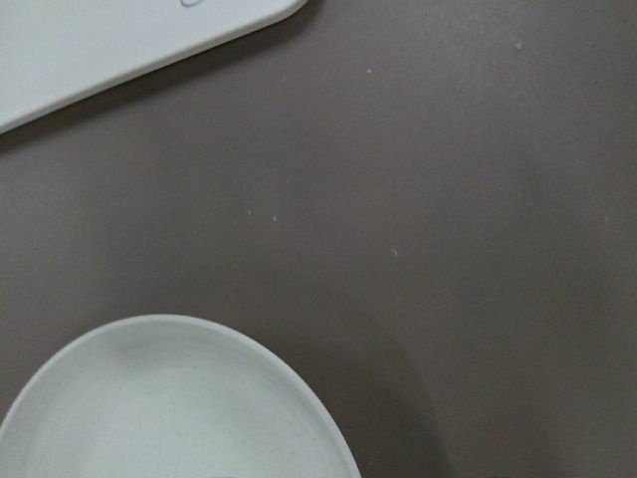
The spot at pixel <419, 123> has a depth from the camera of 22 centimeters.
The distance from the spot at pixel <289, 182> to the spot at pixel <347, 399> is 11 centimeters.
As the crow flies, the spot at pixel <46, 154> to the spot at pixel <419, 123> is 22 centimeters.
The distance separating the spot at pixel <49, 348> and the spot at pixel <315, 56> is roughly 22 centimeters.
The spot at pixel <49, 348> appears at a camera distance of 26 centimeters.
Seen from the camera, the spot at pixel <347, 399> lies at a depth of 21 centimeters.
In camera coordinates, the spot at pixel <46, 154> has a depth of 28 centimeters.
